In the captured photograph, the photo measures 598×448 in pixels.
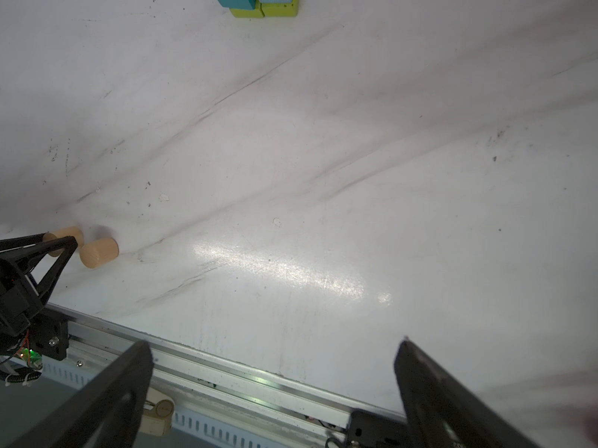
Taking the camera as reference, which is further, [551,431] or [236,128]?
[551,431]

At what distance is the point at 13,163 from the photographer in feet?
0.98

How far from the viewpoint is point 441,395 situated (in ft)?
0.25

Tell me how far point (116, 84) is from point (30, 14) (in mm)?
138

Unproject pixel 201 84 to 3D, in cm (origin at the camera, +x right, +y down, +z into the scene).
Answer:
(-10.3, -13.6, 24.7)

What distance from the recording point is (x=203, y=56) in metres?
0.24

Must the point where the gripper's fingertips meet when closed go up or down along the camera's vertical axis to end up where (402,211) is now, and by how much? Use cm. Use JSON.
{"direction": "up", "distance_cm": 5.9}

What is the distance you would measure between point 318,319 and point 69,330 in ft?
1.22

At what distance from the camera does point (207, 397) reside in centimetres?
33.1

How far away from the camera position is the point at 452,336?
270mm

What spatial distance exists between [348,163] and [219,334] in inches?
9.56

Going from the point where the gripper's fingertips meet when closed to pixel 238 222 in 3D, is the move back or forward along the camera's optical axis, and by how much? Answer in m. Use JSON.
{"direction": "forward", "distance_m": 0.178}

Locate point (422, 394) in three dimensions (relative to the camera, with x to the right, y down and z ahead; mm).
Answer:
(38, 50, 86)

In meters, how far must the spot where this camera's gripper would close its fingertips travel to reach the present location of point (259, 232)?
0.18

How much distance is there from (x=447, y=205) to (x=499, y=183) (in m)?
0.04

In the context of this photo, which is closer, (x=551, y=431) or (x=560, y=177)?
(x=560, y=177)

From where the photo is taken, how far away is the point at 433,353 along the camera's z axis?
10.87 inches

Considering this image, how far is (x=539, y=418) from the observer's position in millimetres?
276

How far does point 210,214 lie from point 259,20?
0.19 m

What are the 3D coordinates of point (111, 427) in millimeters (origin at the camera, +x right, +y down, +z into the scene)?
(-58, 59, 74)

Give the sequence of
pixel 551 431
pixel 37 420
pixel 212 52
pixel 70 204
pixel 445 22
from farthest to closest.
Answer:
pixel 37 420
pixel 70 204
pixel 551 431
pixel 212 52
pixel 445 22

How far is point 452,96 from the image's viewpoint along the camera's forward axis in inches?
8.85

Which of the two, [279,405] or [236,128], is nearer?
[236,128]

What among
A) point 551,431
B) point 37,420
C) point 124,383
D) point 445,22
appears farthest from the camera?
point 37,420

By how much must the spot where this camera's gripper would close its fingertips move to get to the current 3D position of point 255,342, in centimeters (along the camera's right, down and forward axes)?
(-4.3, 8.7, 20.8)

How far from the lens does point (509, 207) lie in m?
0.24

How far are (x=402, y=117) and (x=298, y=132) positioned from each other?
0.307 ft
